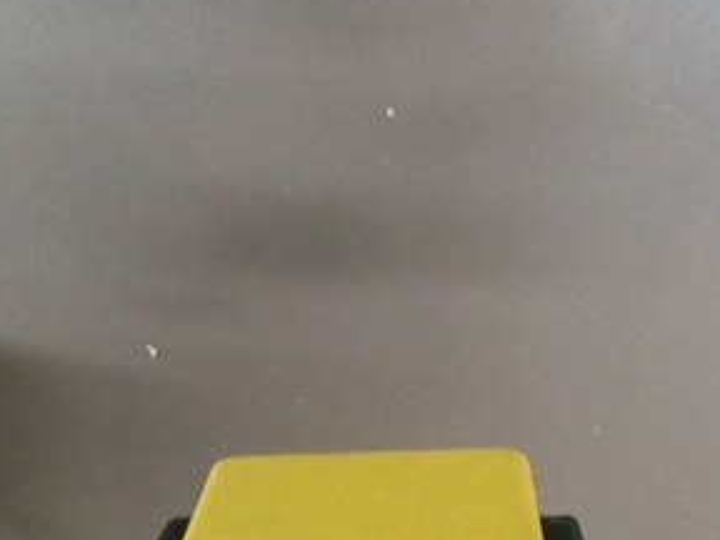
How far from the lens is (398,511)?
137 millimetres

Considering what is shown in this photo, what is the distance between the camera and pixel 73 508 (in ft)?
1.544

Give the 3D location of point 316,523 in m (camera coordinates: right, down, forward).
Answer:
(-0.006, 0.034, 0.135)

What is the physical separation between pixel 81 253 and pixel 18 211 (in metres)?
0.033

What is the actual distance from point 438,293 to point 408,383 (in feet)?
0.140

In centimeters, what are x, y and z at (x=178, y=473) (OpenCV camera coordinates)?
(-8.1, 9.1, 45.1)

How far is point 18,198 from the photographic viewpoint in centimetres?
42.7

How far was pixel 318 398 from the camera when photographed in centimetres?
42.2

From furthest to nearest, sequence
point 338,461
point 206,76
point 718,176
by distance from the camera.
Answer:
point 206,76 → point 718,176 → point 338,461

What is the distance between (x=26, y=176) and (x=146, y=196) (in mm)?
55

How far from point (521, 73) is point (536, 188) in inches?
1.77

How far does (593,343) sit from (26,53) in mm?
261

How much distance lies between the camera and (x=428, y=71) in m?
0.367

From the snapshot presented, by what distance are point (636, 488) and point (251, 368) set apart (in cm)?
17.0

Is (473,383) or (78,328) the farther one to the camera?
(78,328)

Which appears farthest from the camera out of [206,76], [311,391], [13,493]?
[13,493]

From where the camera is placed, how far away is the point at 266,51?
380mm

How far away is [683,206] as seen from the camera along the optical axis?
0.359m

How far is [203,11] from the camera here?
1.251ft

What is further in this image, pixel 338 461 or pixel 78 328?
pixel 78 328

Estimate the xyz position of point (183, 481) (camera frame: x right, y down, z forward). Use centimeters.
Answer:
(-7.9, 9.5, 45.2)

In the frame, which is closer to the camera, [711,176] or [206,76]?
[711,176]

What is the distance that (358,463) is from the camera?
0.490ft
